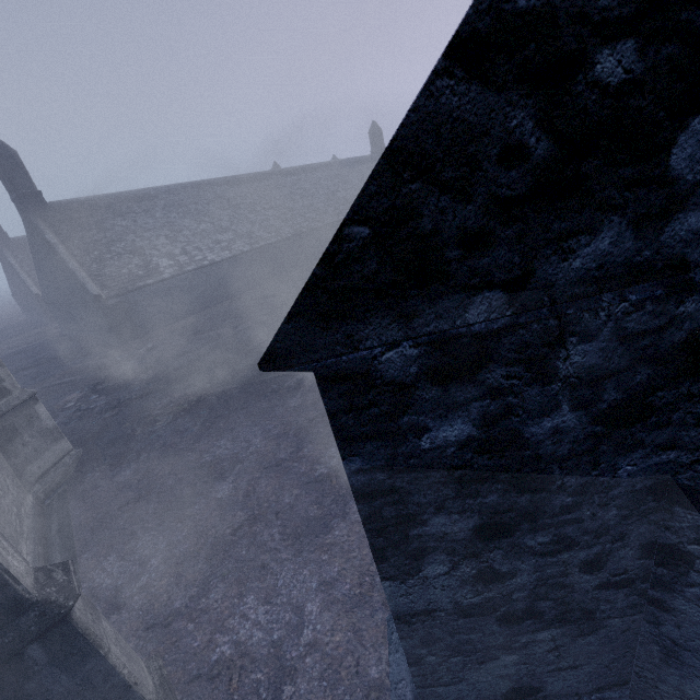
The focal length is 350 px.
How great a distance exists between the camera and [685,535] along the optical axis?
138 centimetres

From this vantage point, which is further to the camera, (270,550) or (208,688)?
(270,550)

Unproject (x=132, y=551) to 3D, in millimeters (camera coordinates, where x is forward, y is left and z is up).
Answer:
(6746, 4185, -3890)

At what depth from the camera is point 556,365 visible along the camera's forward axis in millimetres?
1133

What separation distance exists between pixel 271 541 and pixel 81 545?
14.1ft

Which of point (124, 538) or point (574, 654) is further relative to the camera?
point (124, 538)

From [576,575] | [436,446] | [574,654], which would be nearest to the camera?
[436,446]

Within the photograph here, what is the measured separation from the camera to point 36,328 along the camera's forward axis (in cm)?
3600

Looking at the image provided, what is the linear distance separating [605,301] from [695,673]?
197cm

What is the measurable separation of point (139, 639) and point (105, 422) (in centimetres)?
898

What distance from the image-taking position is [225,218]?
29312mm

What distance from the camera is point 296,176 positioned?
1513 inches

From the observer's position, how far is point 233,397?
1166 cm

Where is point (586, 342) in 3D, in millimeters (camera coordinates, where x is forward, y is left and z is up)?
(1099, -743, 22)

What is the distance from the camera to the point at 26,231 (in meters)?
23.6

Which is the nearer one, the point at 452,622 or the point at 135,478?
the point at 452,622

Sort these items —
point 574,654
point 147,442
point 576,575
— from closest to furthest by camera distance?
1. point 576,575
2. point 574,654
3. point 147,442

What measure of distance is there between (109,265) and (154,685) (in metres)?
24.2

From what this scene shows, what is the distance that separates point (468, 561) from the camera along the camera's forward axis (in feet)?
4.97

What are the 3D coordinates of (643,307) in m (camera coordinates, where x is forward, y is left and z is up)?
(1.05, -0.88, 0.13)

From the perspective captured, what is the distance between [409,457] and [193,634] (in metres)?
5.90

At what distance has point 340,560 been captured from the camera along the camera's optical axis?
561 centimetres

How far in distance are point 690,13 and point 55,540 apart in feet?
35.4
